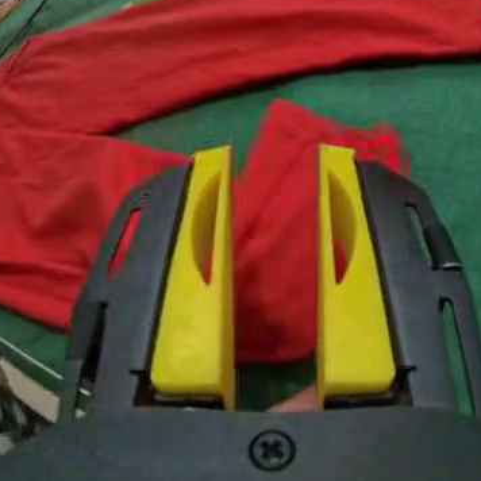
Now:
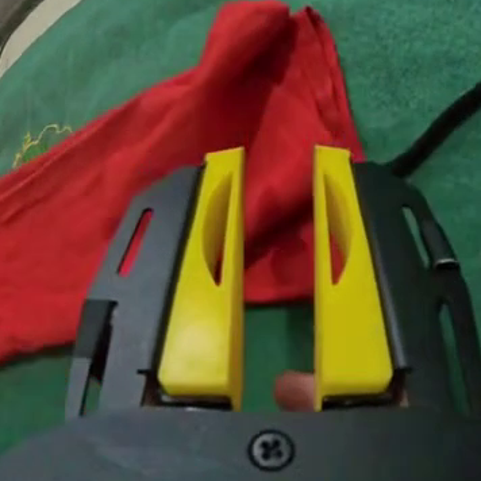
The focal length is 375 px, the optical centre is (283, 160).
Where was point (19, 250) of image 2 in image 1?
[122, 63]
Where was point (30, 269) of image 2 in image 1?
[137, 74]
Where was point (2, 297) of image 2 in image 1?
[83, 102]
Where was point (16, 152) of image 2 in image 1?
[124, 2]
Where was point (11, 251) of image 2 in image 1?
[109, 66]
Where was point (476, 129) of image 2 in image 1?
out of view
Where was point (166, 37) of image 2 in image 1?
out of view
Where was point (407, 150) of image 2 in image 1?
out of view
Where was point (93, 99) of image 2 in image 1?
out of view
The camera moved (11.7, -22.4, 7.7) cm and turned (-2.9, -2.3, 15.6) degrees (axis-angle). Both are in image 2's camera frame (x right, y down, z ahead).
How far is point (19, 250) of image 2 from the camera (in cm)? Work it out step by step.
In image 1: (122, 63)
Lens distortion: too large to triangulate
Estimated depth ~ 43.2 cm
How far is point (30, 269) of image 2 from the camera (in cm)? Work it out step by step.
In image 1: (137, 74)
Lens distortion: too large to triangulate
Estimated depth ~ 40.4 cm
